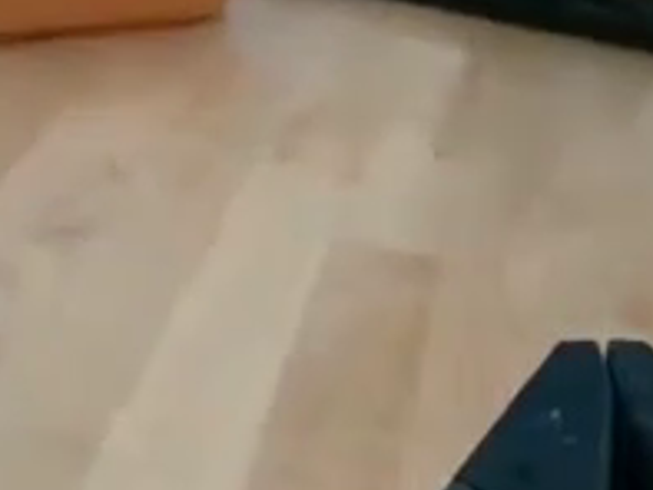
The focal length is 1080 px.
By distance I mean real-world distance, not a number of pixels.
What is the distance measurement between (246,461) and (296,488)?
1.9 centimetres

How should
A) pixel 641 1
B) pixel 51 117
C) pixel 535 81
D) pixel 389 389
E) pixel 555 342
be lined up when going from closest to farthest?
pixel 389 389, pixel 555 342, pixel 51 117, pixel 535 81, pixel 641 1

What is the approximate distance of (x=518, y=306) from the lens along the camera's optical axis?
0.43 m

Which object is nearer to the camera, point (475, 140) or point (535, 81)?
point (475, 140)

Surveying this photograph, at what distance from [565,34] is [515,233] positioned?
25.3 cm

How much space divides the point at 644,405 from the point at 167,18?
0.56m

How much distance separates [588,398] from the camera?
0.288 ft

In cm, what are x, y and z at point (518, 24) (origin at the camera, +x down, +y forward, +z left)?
(-14.4, 68.9, -12.7)

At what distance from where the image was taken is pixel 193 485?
1.121ft

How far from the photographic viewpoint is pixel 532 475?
74mm

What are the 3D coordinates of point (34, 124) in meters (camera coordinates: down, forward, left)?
(-0.055, 0.514, 0.130)

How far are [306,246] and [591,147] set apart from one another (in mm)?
189

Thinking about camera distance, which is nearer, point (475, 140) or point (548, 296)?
point (548, 296)

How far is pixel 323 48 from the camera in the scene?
624 millimetres

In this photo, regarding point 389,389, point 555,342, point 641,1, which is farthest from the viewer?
point 641,1

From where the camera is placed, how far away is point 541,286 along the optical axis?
44.7cm

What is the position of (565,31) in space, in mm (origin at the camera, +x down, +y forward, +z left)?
(-140, 686, -157)

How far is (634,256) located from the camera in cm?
47.5

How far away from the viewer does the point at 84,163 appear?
491mm

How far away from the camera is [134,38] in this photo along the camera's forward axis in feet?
1.99

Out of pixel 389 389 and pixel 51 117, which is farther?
pixel 51 117

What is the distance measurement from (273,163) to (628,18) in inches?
11.75

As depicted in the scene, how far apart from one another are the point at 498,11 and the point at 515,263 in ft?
0.94
